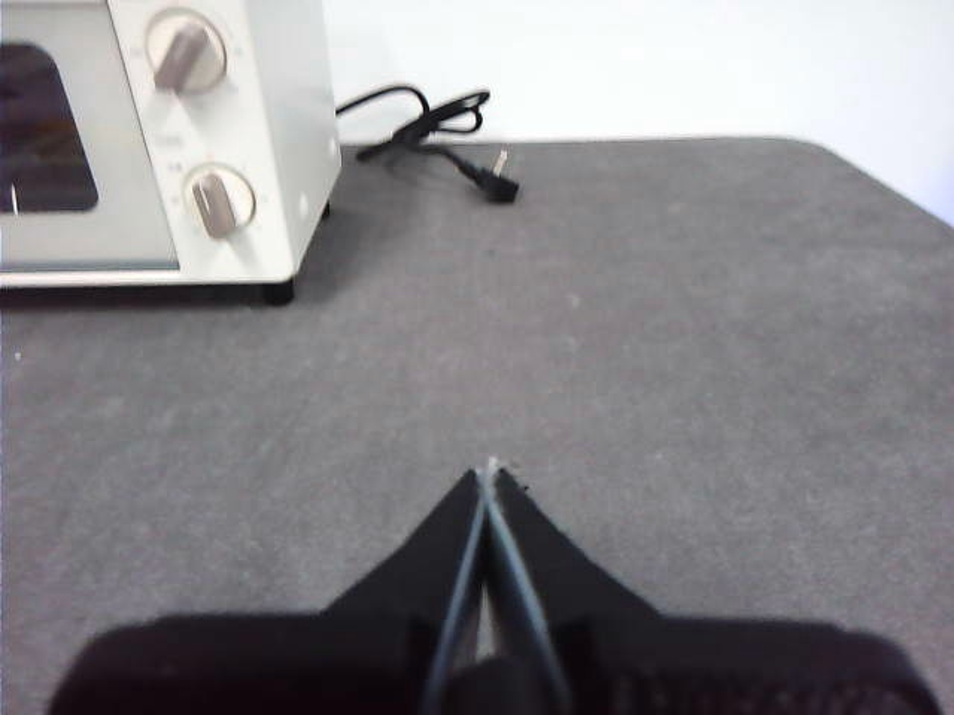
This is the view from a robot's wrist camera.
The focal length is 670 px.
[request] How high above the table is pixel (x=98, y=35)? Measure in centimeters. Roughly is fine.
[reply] 16 cm
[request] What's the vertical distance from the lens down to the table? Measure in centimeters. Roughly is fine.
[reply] 21 cm
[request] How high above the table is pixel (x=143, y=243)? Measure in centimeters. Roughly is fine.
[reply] 5 cm
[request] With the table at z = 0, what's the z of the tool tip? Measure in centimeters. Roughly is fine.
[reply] 11 cm
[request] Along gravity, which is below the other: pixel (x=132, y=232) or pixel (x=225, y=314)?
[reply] pixel (x=225, y=314)
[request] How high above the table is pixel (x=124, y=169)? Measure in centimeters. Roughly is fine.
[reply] 9 cm
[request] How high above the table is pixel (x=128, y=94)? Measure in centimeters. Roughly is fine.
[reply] 13 cm
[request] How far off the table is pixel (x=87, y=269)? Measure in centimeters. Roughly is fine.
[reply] 3 cm
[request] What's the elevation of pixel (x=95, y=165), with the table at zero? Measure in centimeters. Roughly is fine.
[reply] 10 cm
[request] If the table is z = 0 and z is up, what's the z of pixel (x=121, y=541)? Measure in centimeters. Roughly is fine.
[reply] 0 cm
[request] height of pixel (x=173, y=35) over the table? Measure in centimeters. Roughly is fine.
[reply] 16 cm
